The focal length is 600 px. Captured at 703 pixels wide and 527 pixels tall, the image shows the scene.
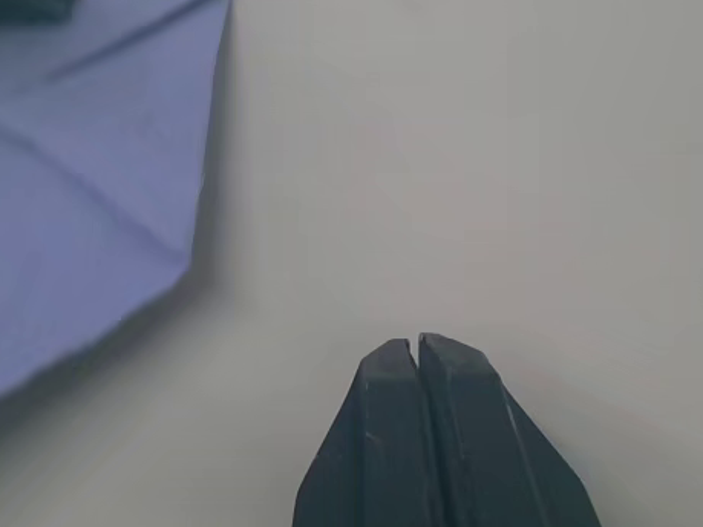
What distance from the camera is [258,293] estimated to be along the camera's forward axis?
11.3cm

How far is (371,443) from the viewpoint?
0.066 metres

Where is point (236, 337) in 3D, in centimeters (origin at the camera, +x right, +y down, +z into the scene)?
(-2.1, 1.4, 11.0)

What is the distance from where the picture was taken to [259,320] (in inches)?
4.38

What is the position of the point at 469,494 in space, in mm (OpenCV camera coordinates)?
(12, 24, 60)

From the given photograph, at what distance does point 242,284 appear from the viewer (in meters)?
0.113

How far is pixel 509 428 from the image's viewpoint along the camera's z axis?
2.62 inches

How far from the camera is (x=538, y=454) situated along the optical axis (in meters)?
0.065

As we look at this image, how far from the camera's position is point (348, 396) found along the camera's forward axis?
0.077 m

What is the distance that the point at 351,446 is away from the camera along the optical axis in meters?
0.068

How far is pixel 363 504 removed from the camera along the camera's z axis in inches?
2.38
